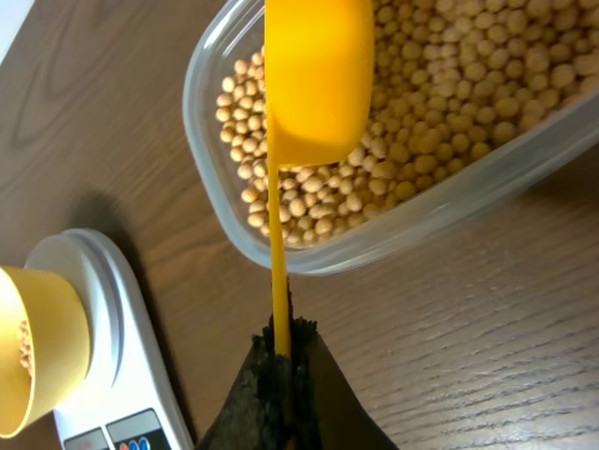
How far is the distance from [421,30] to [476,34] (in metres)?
0.019

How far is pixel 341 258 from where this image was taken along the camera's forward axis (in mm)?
142

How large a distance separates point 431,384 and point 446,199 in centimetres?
11.2

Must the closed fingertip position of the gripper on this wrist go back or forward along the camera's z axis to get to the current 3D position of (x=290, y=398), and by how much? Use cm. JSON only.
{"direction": "back", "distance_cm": 2.3}

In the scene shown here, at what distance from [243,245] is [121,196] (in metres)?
0.206

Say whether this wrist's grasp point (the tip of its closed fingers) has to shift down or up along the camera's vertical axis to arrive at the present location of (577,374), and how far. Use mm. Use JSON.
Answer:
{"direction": "down", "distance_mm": 25}

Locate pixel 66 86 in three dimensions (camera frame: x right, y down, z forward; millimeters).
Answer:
(-224, -133, 374)

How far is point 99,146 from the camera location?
0.344 m

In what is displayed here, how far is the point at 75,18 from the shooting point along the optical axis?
1.199ft

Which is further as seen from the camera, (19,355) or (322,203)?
(19,355)

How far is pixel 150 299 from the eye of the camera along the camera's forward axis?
30.6cm

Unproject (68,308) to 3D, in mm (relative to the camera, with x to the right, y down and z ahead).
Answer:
(-160, 57, 270)

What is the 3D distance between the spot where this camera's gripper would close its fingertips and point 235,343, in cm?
17.5

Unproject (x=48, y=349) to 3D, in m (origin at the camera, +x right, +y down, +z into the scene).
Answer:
(-0.160, 0.079, 0.247)

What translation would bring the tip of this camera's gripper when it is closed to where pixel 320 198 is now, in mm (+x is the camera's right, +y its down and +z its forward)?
(13, -45, 65)

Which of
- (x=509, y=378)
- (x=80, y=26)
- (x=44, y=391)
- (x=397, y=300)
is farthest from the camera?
(x=80, y=26)

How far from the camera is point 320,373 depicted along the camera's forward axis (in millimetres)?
72

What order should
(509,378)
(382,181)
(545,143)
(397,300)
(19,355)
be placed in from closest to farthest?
(545,143) → (382,181) → (509,378) → (397,300) → (19,355)

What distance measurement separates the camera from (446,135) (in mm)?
145

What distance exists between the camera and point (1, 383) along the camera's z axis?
0.301 metres

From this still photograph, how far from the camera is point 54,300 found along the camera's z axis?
0.265m

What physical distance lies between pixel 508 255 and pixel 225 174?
127 millimetres

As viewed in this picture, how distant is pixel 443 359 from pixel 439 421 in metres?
0.030

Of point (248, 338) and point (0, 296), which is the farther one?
point (0, 296)

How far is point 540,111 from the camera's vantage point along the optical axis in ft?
0.441

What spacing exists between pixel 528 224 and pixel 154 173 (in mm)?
247

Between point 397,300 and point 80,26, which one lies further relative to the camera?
point 80,26
